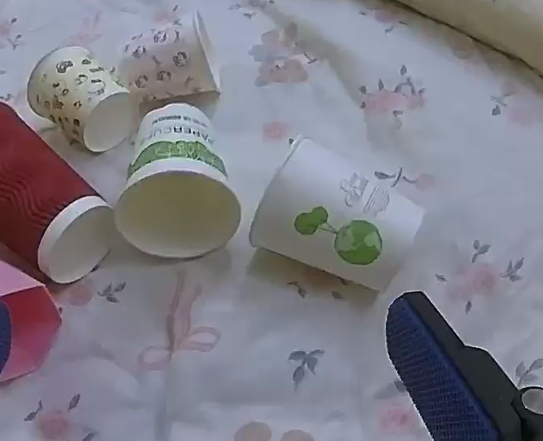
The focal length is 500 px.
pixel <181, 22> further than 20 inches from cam nope
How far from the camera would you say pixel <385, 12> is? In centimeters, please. Pixel <385, 12> has a depth from the camera of 42.0 centimeters.
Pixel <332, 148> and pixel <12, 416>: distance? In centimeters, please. Taking depth into account, pixel <332, 148> and pixel <12, 416> are 27.8 centimeters apart.
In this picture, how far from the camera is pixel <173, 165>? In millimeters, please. The range from the camera to pixel <173, 165> is 268 millimeters.
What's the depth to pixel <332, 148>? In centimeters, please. From the viewpoint of this photo, pixel <332, 148> is 35.9 centimeters away.
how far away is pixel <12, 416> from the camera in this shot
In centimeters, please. In this image, the depth of pixel <12, 416> is roughly 25.5 centimeters.
